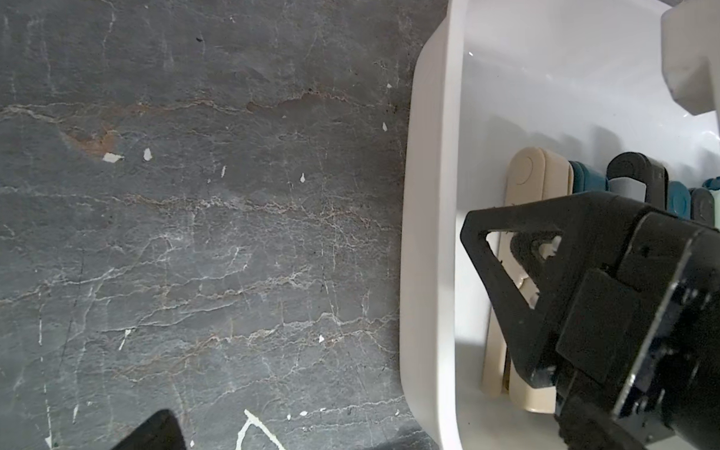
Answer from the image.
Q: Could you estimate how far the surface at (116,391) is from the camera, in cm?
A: around 17.6 centimetres
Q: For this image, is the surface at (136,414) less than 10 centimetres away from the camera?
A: no
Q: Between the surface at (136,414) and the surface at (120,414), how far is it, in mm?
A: around 6 millimetres
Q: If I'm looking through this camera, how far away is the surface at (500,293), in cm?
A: around 15.1 centimetres
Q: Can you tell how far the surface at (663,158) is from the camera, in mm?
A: around 311 millimetres
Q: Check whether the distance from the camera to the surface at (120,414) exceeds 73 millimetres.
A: yes
